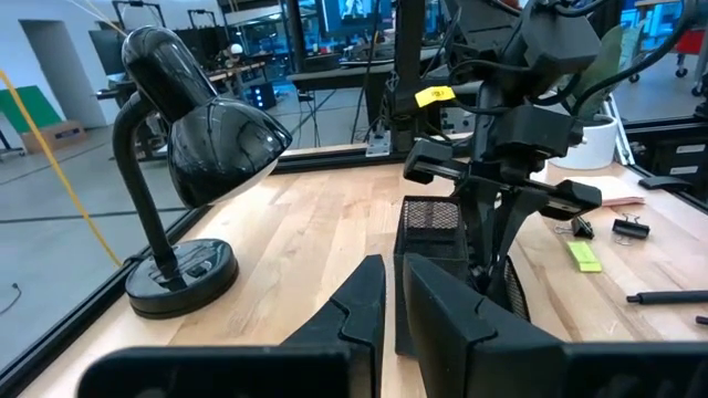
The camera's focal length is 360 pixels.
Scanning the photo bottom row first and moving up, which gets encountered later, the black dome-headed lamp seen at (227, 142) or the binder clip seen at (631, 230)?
the black dome-headed lamp
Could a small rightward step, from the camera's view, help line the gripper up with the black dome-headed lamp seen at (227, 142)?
no
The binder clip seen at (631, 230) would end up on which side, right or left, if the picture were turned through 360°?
right
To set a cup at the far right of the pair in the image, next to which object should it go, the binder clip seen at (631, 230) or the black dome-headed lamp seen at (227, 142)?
the binder clip
